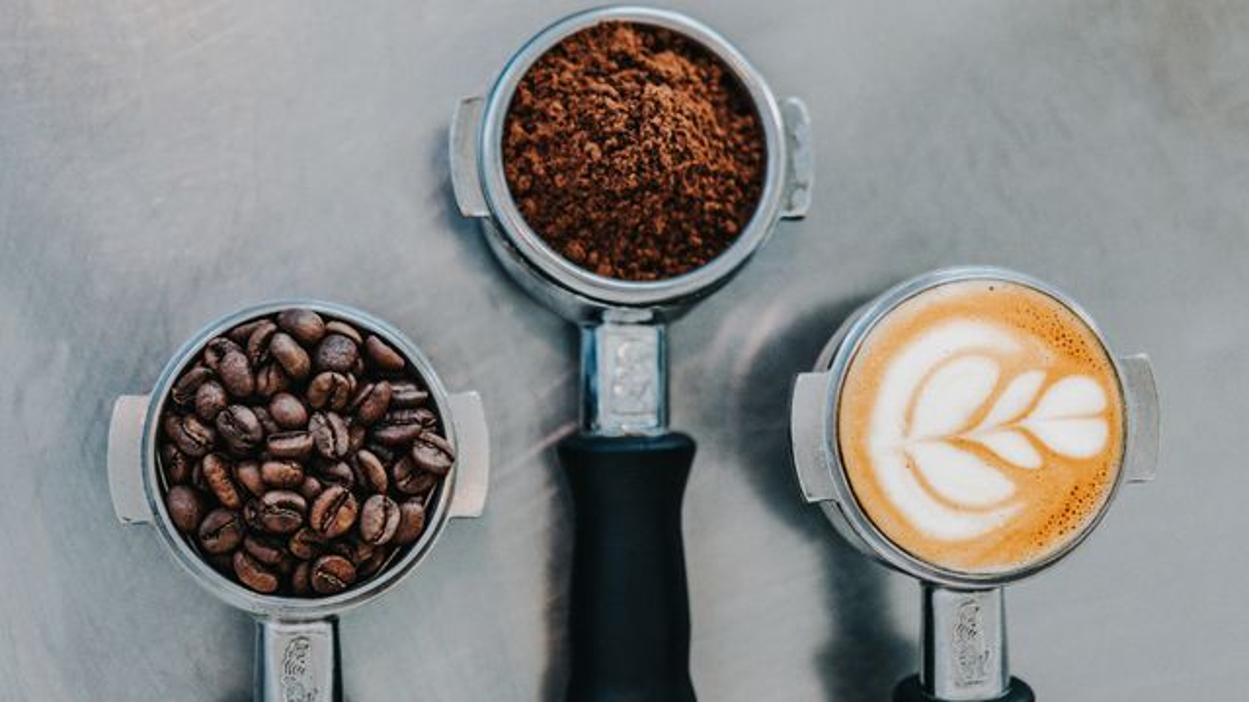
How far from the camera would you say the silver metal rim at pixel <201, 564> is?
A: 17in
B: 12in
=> A
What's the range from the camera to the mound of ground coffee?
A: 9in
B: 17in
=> B
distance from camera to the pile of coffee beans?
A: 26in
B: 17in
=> B
